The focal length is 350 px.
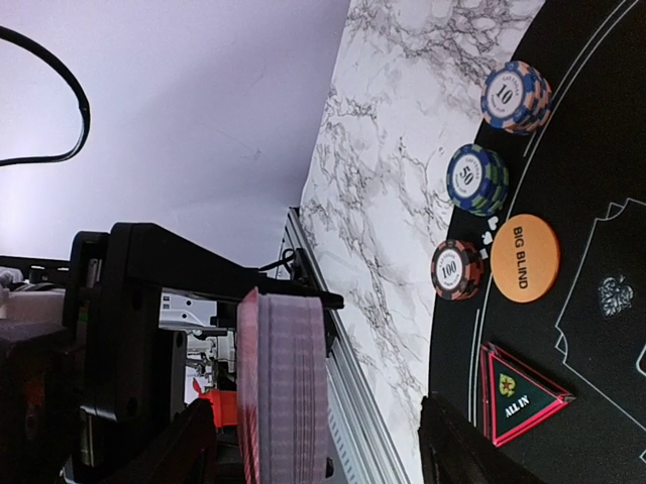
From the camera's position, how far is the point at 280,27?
1.570 feet

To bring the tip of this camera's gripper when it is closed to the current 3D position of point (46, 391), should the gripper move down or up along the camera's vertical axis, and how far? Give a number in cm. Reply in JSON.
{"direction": "up", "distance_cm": 1.8}

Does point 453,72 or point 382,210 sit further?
point 382,210

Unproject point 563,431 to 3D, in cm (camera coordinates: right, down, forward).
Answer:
(12.7, 9.8, 12.8)

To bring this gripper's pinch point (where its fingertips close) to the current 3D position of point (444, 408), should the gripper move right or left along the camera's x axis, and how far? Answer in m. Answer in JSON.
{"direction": "right", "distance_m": 0.033}

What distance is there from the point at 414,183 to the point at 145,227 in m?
0.232

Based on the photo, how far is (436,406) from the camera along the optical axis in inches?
3.25

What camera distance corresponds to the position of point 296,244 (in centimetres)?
62.2

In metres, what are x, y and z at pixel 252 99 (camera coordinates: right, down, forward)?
(-0.103, -0.234, 0.545)

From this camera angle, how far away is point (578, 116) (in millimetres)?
135

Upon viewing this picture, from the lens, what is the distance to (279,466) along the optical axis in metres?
0.071

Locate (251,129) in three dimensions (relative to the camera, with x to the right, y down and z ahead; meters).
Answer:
(-0.109, -0.190, 0.578)

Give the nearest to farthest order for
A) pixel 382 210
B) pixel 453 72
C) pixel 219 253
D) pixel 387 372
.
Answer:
pixel 453 72 < pixel 387 372 < pixel 382 210 < pixel 219 253

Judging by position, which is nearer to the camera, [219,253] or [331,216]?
[331,216]

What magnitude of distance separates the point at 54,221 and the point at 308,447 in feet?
2.470

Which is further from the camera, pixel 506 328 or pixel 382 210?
pixel 382 210

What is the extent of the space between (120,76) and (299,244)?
42.2cm

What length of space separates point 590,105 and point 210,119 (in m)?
0.545

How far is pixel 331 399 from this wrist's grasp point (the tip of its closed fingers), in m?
0.361

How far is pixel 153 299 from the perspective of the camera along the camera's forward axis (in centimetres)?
13.1

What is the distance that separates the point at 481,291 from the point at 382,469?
0.711 ft

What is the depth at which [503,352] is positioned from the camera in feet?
0.583

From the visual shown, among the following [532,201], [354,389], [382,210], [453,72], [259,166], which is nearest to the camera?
[532,201]

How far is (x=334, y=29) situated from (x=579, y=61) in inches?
17.97

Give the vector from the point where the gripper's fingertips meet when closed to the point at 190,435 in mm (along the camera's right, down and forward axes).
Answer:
(-32, -3, -20)

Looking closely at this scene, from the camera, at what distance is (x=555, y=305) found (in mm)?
148

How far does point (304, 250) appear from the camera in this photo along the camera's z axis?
570 millimetres
